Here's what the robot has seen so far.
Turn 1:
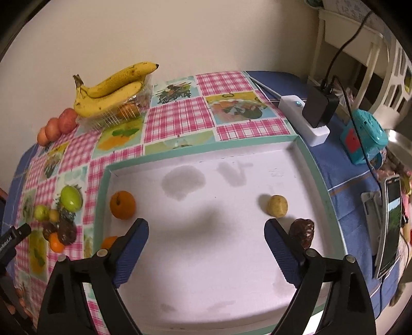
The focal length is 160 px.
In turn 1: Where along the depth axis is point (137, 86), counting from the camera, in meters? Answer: 0.270
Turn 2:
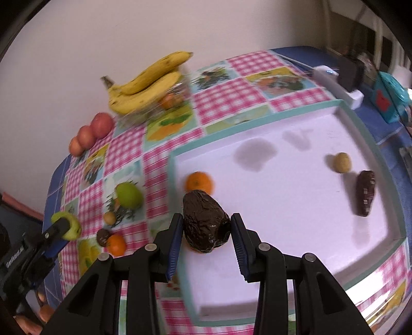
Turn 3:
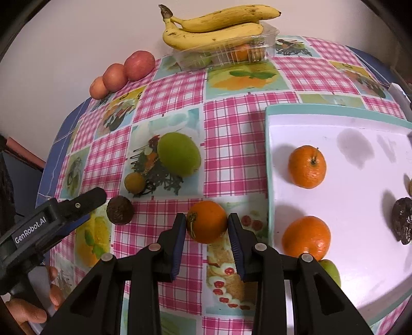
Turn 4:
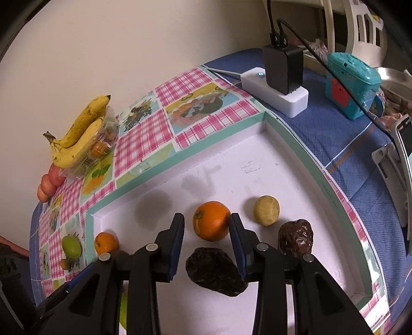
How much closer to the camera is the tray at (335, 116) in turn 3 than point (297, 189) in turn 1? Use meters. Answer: 0.068
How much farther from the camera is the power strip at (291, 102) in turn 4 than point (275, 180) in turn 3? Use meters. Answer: 0.034
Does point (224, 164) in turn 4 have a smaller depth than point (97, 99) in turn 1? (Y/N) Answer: Y
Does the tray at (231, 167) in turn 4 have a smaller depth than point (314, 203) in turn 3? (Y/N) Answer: N
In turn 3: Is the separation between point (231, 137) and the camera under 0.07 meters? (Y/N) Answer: N
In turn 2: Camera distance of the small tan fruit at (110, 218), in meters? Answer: 0.234
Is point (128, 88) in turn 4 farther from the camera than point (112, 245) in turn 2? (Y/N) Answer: Y
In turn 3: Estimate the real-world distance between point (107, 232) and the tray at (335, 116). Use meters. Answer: 0.316
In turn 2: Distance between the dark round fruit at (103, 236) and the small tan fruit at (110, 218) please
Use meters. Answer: 0.036
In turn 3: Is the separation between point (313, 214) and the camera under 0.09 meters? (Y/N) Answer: N
